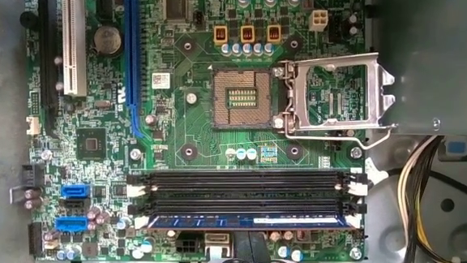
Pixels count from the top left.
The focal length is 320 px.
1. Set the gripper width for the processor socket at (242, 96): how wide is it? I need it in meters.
Approximately 0.040 m.
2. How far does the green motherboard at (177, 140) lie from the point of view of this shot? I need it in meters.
I'd say 0.231 m.
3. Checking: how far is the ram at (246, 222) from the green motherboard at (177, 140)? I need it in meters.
It comes to 0.075 m.
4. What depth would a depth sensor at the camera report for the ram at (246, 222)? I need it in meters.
0.212 m.
